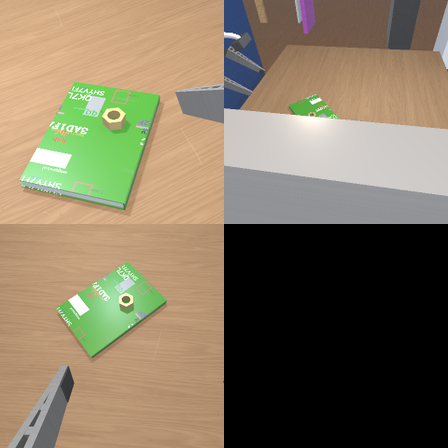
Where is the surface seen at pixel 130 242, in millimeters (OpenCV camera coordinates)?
(43, -221, 377)

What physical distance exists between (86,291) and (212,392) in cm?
29.6

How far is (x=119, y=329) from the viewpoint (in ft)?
0.971

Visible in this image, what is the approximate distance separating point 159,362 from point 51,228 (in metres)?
0.416

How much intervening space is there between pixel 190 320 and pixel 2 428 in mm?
375

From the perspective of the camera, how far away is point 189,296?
316mm

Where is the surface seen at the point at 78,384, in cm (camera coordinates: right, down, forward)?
(-5.7, 8.4, 28.4)

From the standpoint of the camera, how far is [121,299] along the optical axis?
300mm

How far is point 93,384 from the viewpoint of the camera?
0.923 feet

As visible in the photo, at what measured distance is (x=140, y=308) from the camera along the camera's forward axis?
0.305 meters

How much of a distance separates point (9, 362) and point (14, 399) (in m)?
0.067

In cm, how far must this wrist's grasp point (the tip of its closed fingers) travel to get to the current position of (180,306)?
24.7

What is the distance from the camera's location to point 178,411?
25.2 centimetres

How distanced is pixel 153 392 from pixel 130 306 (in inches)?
6.31

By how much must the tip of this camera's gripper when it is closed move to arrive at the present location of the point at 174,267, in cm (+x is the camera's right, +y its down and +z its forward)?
(11.3, -17.7, 23.4)

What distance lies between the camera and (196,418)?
0.246 metres

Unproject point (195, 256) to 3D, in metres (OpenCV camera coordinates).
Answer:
(0.188, -0.180, 0.347)

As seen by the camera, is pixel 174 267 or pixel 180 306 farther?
pixel 174 267

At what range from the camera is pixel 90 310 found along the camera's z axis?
0.314 m

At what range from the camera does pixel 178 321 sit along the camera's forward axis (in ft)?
0.989

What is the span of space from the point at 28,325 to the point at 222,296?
395 mm
